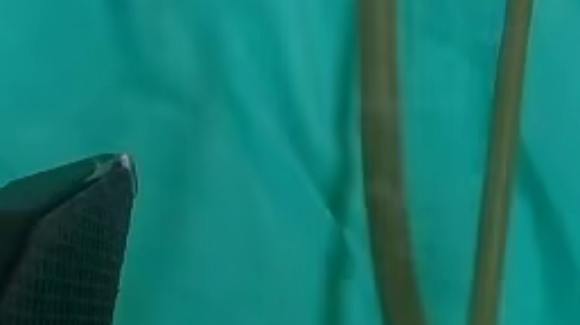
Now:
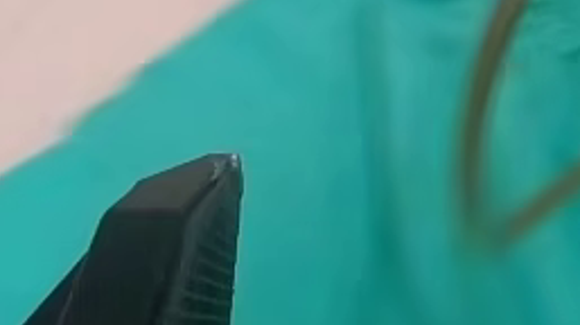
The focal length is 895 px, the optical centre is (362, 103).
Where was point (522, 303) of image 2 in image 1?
[266, 52]
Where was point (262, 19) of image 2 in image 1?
out of view
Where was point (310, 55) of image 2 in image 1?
out of view
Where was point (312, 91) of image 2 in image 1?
out of view
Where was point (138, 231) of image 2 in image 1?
on the gripper
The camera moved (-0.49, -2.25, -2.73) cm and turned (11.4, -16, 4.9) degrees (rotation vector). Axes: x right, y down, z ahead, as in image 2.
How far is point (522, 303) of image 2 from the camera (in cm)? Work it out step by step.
Same point in image 1: (266, 52)
Lens distortion: small
Corrected for the turn = (266, 52) rotated by (-11.4, 16, -4.9) degrees = (522, 230)
Shift in y = 230 - 303 = -73 px
Pixels from centre = 230 - 103 = 127 px
Depth = (focal length * move down - pixels from centre * move ahead) / shift = (895 * (-2.25) - 127 * (-2.73)) / (-73) = (-2013.75 - (-346.71)) / (-73) = -1667.04 / (-73) = 22.8 cm
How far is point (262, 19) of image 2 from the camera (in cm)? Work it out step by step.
Same point in image 1: out of view, so can't triangulate
Depth: about 29.0 cm
